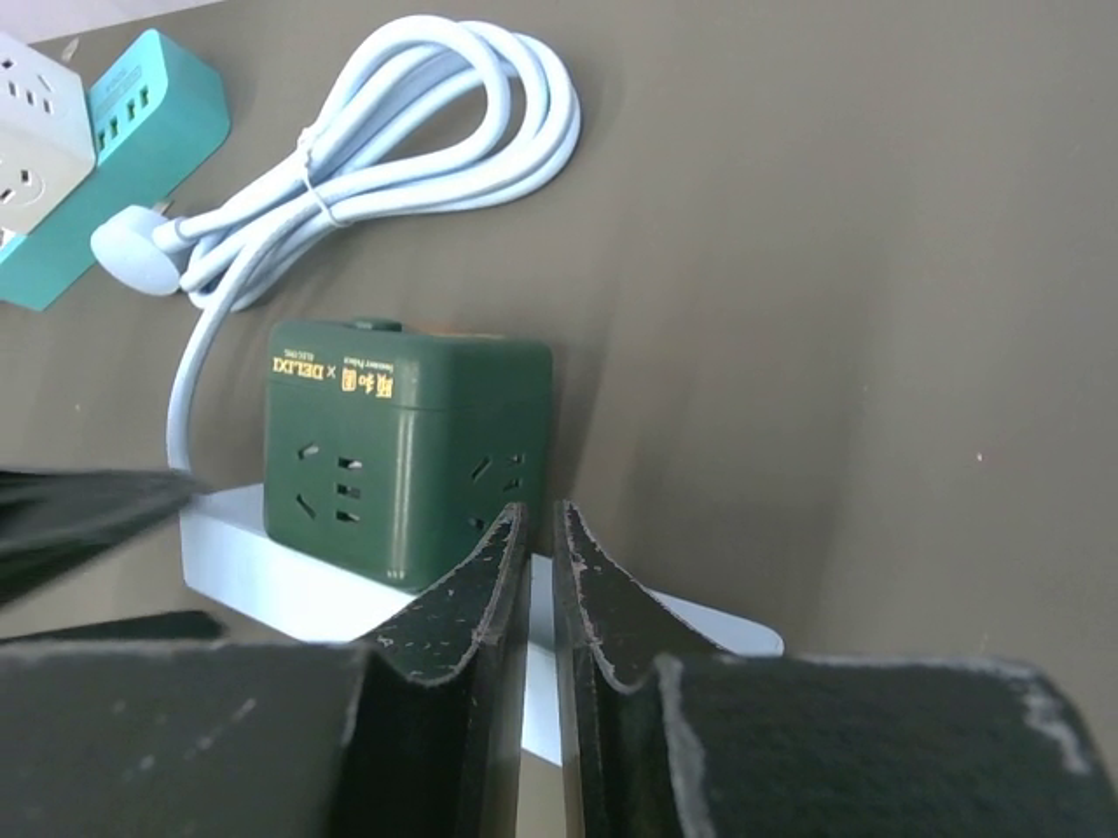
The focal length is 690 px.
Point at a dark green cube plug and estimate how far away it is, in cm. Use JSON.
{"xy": [406, 435], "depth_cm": 14.7}
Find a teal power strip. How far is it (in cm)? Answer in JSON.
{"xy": [158, 105], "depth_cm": 28.4}
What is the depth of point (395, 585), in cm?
15.2
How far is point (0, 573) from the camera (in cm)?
15.0
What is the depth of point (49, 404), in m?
0.333
